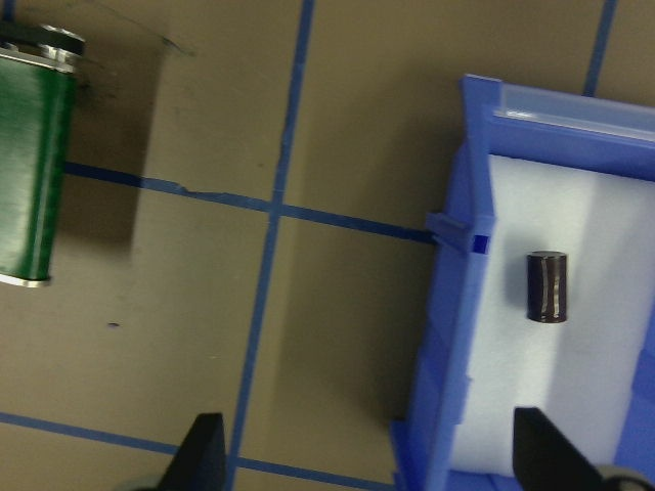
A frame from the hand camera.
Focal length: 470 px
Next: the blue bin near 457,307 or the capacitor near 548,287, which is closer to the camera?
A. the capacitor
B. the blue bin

B

